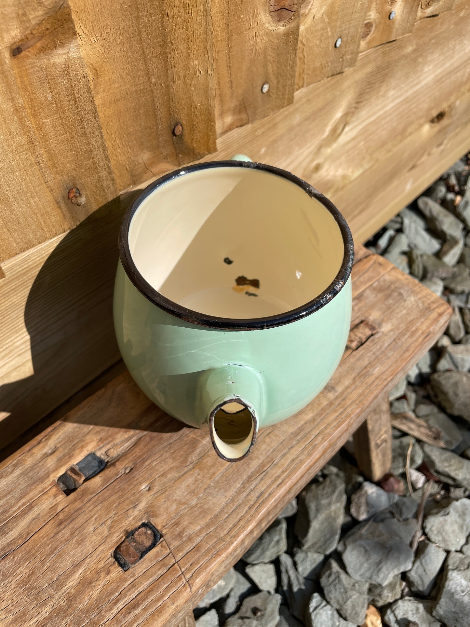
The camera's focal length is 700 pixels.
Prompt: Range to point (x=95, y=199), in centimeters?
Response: 44.1 cm

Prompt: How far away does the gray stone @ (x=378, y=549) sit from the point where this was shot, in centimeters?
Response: 58.5 cm

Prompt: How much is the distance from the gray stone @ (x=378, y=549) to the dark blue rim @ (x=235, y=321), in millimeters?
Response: 321 mm

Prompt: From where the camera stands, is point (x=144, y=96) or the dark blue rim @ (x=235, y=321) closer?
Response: The dark blue rim @ (x=235, y=321)

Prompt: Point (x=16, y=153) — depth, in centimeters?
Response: 38.9 cm

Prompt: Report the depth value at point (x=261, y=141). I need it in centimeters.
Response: 52.9 cm

